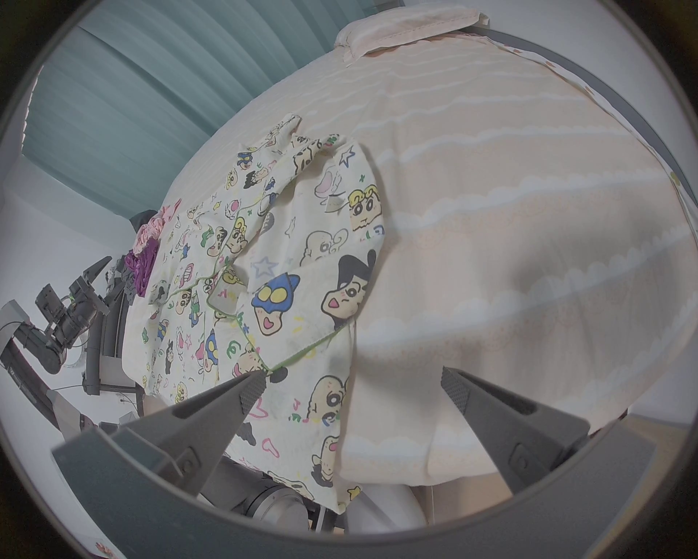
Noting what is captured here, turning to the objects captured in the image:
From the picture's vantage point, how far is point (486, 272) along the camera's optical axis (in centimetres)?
10.5

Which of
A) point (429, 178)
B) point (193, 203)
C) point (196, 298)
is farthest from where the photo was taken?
point (193, 203)

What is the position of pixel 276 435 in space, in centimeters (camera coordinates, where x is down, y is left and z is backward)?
(13.1, 6.1, -12.5)

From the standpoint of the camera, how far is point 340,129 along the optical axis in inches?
8.40

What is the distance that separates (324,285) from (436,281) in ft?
0.25

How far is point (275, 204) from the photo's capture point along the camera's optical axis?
20.3cm

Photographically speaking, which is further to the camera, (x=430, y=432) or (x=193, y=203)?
(x=193, y=203)

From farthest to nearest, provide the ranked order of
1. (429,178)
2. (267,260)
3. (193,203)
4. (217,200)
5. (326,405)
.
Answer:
(193,203), (217,200), (267,260), (429,178), (326,405)

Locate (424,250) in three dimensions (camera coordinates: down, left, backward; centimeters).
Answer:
(-2.0, -5.3, -12.6)

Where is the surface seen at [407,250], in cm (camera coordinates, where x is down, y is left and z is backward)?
(-2.1, -4.2, -13.0)

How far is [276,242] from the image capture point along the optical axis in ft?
0.60

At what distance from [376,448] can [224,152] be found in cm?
76.0

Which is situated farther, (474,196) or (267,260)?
(267,260)

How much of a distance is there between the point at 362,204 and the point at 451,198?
2.74 inches

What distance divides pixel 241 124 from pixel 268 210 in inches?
27.31

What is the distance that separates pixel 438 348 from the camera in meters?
0.10

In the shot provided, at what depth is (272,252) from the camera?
0.596ft

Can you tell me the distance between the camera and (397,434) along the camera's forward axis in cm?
9.8

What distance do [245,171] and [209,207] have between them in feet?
0.36

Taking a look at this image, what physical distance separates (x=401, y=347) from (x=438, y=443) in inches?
2.68

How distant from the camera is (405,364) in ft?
0.36

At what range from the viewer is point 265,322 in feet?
0.46
